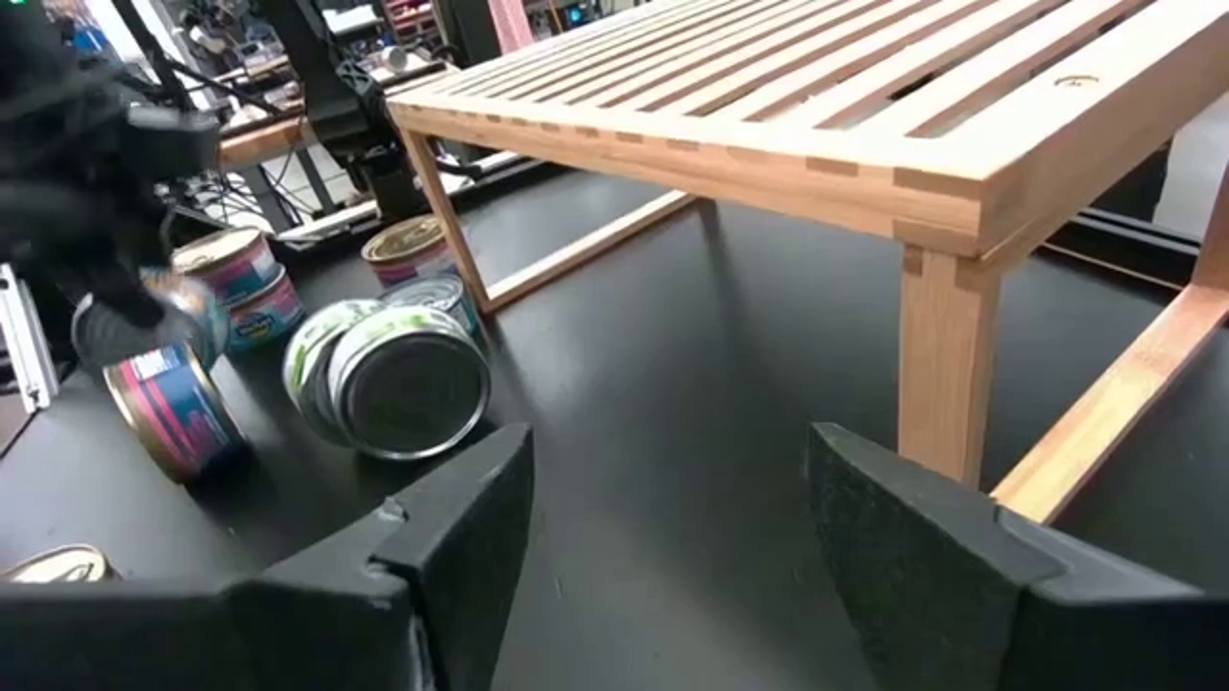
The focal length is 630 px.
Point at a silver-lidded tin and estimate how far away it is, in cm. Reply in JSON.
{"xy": [408, 365], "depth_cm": 33.5}
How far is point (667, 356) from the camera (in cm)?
39.6
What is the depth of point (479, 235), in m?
0.653
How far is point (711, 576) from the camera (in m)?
0.259
